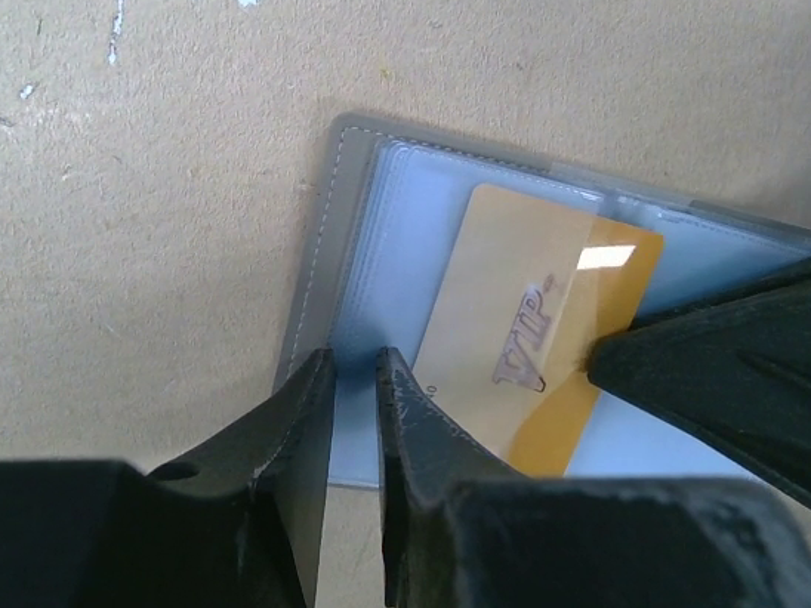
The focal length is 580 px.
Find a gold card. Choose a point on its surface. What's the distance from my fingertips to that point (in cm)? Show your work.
Where the fingertips would meet: at (354, 360), depth ≈ 14.8 cm
Gold card: at (545, 277), depth ≈ 15.3 cm
Ahead = object depth - fingertip depth = 15.3 - 14.8 = 0.5 cm
Right of the fingertips ≈ 5.0 cm
Down from the fingertips ≈ -2.1 cm
Total distance = √(ahead² + right² + down²) = √(0.5² + 5.0² + (-2.1)²) = 5.4 cm
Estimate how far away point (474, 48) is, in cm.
14.4
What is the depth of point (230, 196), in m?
0.141
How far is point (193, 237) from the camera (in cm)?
14.2
